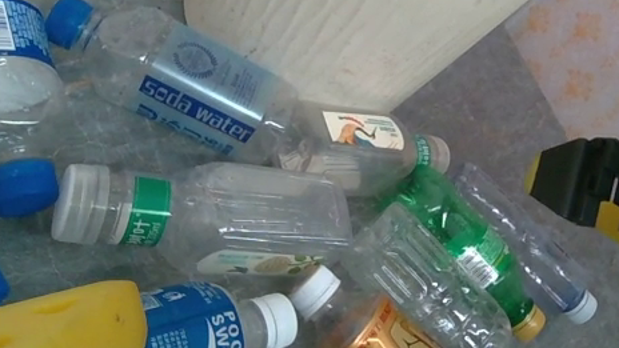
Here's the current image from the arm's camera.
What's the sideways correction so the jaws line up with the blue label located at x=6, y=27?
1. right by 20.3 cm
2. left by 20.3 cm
2
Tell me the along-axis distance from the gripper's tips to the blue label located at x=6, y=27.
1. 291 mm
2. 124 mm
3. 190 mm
3
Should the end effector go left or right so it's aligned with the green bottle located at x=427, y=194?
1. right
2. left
1
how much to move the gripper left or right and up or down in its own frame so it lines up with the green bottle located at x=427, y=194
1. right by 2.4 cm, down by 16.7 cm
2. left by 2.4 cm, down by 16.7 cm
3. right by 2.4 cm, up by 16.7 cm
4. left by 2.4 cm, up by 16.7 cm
1
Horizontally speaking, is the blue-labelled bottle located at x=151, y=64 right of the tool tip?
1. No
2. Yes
1
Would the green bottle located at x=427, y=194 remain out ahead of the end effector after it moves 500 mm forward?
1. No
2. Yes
1
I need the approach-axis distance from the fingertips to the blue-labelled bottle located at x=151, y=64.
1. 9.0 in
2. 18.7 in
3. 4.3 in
1
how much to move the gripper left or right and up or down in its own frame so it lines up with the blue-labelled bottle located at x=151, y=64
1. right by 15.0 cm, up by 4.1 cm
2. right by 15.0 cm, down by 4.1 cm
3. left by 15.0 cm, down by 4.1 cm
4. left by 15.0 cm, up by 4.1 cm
3
